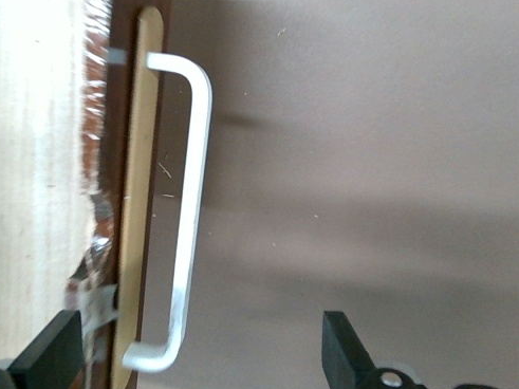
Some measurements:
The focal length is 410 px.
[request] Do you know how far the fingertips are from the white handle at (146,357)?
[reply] approx. 55 mm
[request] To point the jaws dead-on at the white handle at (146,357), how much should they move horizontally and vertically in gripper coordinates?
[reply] left by 30 mm, then down by 33 mm
